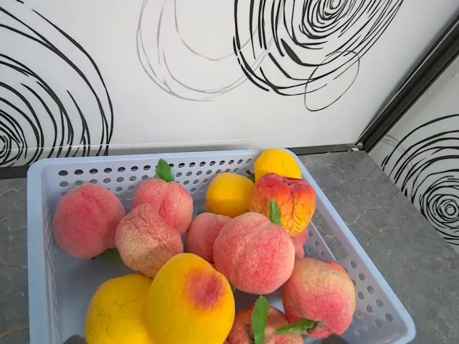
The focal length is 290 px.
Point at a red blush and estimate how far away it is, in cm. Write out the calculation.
Location: (208, 291)
Endpoints: (185, 291), (223, 289)
Size in the image = √((223 - 185)² + (291 - 289)²) = 38 px
Real size ≈ 2.9 cm
Depth = focal length × real size / size in the image = 290 × 2.9 / 38 = 22.1 cm
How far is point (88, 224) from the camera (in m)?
0.276
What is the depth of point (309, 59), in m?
0.485
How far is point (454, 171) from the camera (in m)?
0.583
